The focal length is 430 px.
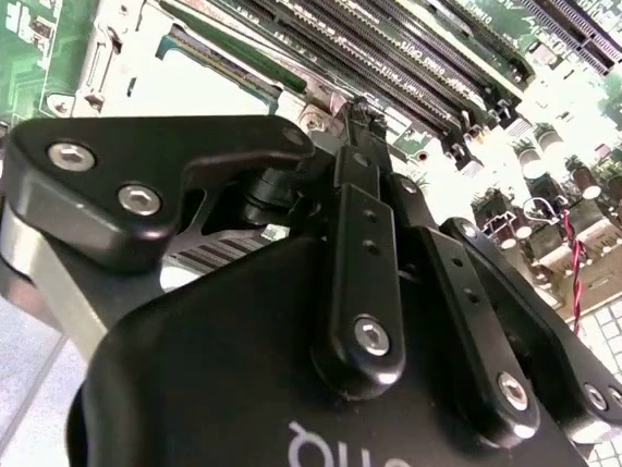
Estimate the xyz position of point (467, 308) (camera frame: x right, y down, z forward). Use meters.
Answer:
(0.032, 0.015, 0.088)

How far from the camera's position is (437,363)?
8.3 cm

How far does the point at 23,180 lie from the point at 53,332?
0.13 m

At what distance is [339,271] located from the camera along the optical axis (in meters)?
0.08

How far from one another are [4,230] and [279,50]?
0.322ft

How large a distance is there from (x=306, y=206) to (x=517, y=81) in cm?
7.5

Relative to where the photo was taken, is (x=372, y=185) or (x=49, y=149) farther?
(x=372, y=185)

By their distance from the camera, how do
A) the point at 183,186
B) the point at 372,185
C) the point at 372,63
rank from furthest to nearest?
1. the point at 372,63
2. the point at 372,185
3. the point at 183,186

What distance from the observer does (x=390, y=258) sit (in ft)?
0.29

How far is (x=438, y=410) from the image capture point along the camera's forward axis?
0.244 feet

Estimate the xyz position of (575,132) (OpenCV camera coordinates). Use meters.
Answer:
(0.097, -0.037, 0.155)

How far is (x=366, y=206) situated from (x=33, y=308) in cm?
7.5

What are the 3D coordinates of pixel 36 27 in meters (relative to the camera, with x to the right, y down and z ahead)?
(-0.091, -0.069, 0.144)

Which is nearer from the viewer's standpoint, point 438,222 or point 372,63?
point 372,63

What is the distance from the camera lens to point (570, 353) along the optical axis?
9.8cm

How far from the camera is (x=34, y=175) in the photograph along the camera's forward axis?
0.07m

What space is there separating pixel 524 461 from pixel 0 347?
179 mm

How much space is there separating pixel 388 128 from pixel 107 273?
11.6cm

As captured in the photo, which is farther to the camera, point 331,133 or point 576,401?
point 331,133

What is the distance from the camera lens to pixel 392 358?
6.9 cm

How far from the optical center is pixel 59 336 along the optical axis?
177mm

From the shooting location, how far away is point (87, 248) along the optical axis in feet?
0.24

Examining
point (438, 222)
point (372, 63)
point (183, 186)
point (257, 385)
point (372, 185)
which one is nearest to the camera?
point (257, 385)
